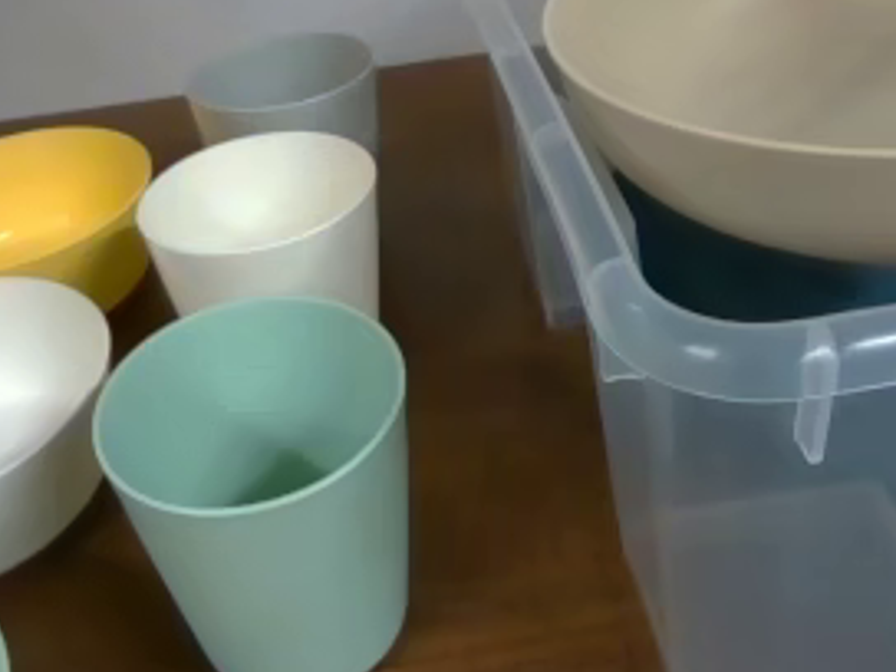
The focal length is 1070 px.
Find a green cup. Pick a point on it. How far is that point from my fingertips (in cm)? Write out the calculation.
Where the fingertips would meet: pixel (403, 579), depth: about 9.5 cm
Green cup: pixel (252, 433), depth: about 29.7 cm
Forward = object depth - fingertip depth = 29.7 - 9.5 = 20.2 cm
Right of the fingertips: about -4.4 cm
Down from the fingertips: about 3.1 cm
Total distance = sqrt(forward^2 + right^2 + down^2) = sqrt(20.2^2 + (-4.4)^2 + 3.1^2) = 20.9 cm
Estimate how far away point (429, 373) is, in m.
0.372
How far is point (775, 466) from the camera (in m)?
0.186
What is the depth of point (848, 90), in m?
0.365
